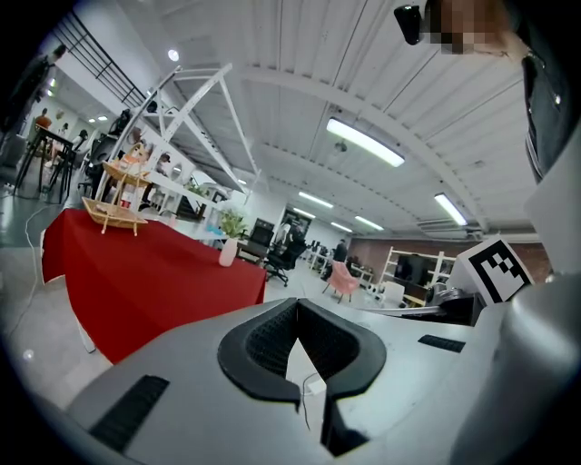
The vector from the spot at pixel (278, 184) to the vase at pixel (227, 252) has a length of 4.9 m.
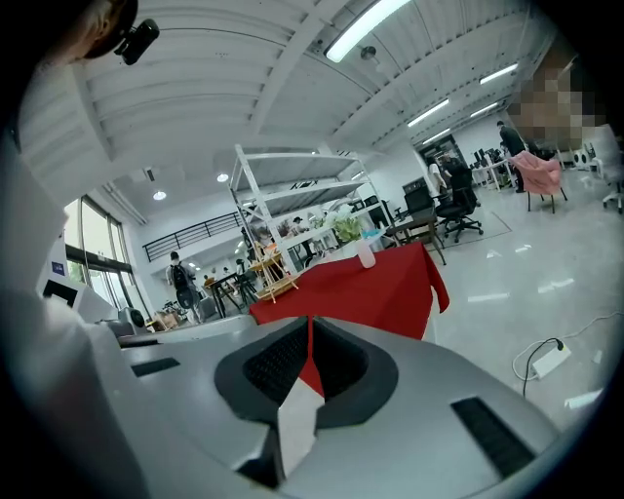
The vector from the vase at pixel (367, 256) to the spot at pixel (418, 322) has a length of 0.3 m.
